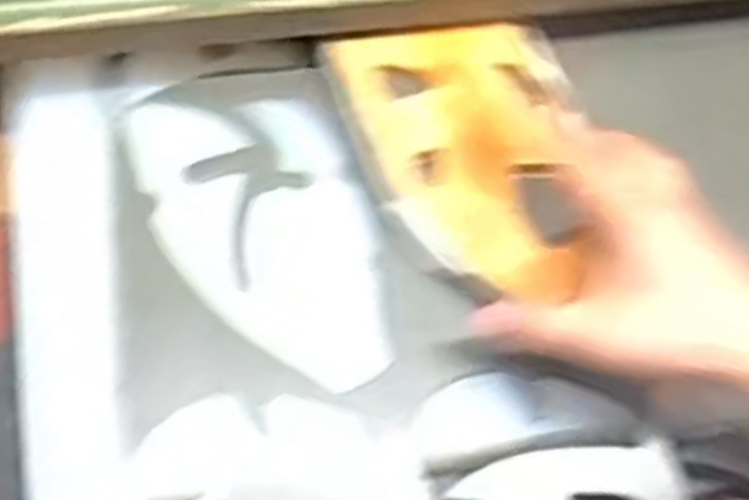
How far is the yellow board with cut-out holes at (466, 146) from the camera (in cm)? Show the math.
Opposite edges: (494, 23), (493, 300)
Actual size: about 13.5 cm
Size in pixels = sqrt((494 - 493)^2 + (300 - 23)^2) = 277 px
Focal length: about 1070 px
Depth = focal length * actual size / size in pixels = 1070 * 13.5 / 277 = 52.1 cm
